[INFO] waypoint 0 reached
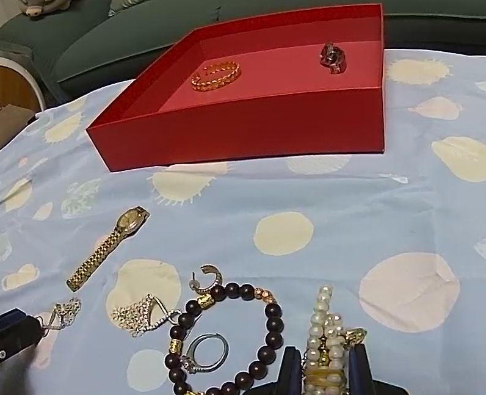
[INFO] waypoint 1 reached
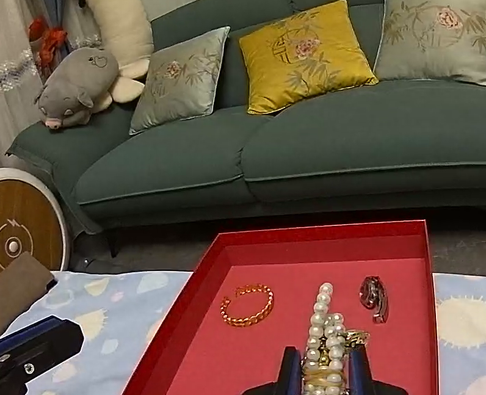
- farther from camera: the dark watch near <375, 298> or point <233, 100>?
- point <233, 100>
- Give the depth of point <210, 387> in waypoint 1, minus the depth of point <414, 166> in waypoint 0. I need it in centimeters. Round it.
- 9 cm
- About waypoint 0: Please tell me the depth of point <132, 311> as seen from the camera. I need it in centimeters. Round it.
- approximately 21 cm
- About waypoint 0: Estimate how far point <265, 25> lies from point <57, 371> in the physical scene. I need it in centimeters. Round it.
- approximately 42 cm
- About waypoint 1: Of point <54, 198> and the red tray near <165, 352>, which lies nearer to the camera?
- the red tray near <165, 352>
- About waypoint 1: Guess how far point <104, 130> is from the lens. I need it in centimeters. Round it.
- approximately 147 cm
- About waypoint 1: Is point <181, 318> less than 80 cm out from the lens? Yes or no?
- yes
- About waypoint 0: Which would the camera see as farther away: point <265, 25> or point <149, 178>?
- point <265, 25>
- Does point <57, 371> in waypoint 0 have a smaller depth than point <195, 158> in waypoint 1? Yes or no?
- yes
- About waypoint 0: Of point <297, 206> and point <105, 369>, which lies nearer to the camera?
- point <105, 369>
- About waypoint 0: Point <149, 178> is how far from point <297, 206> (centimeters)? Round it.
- approximately 13 cm
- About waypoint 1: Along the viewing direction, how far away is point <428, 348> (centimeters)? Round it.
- approximately 27 cm
